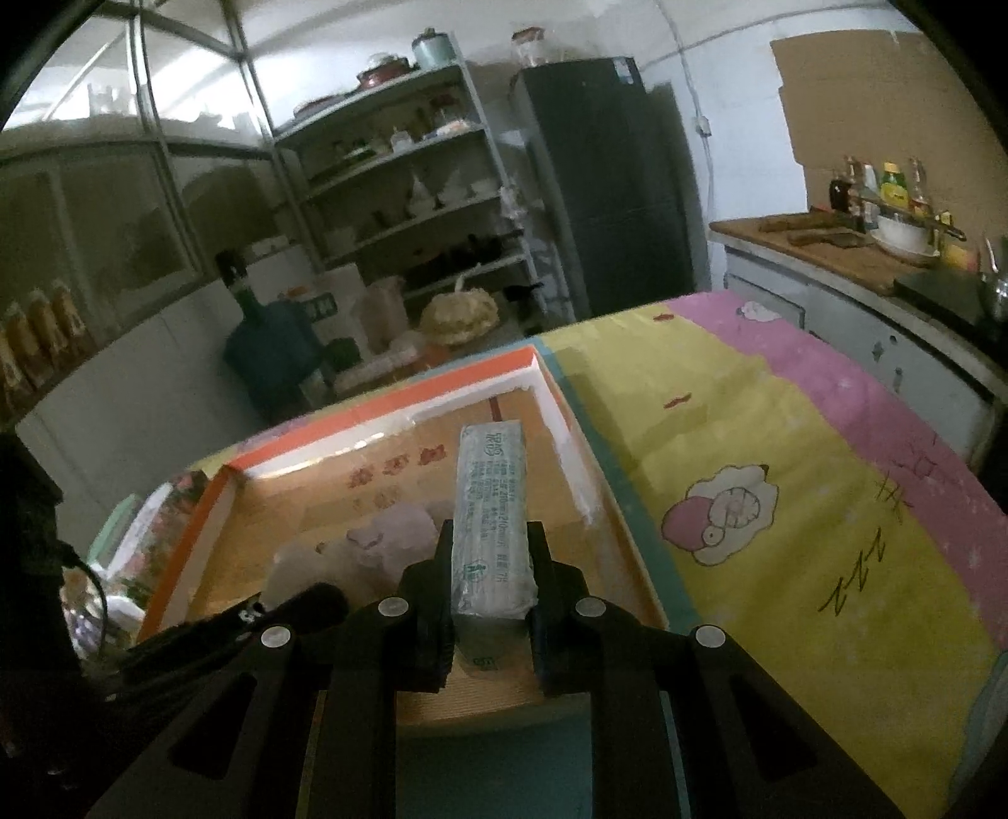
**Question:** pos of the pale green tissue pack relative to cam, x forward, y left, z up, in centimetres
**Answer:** 11.0, 0.1, -2.1

